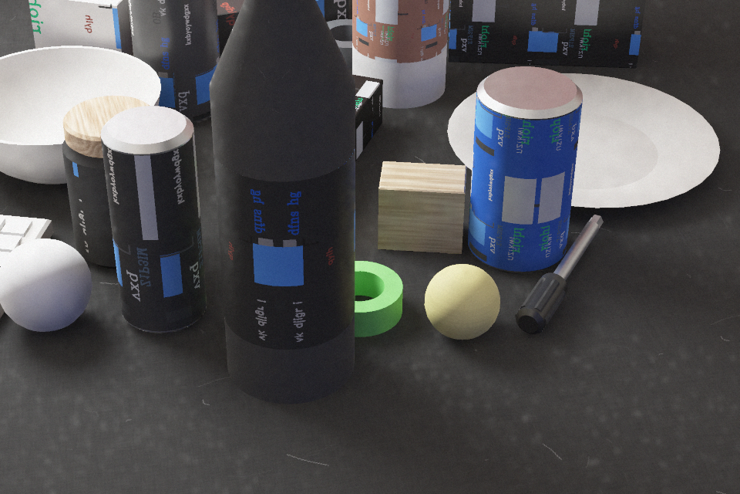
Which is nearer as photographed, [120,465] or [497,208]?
[120,465]

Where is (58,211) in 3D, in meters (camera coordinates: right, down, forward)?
(-0.218, -0.025, 0.941)

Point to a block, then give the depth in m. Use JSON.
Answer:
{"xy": [422, 207], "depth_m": 0.882}

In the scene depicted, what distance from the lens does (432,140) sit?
1027 mm

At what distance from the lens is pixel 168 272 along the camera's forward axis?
799 mm

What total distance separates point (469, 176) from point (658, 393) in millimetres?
260

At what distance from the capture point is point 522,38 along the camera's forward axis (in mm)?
1120

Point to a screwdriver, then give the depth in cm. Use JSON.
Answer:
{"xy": [554, 284], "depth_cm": 84.0}

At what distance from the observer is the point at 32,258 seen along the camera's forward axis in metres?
0.797

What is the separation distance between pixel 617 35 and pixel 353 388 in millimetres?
468

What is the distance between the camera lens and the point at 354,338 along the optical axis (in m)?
0.792

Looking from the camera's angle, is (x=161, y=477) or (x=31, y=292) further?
(x=31, y=292)

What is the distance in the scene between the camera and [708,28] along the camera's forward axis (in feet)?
3.920

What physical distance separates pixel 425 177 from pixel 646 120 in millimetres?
238

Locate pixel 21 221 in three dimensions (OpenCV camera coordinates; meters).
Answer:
(-0.233, -0.017, 0.898)

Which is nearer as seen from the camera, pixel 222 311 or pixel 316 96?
pixel 316 96

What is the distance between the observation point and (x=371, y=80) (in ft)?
3.357

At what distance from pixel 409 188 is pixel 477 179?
4.6 cm

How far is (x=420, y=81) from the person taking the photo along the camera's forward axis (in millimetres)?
1059
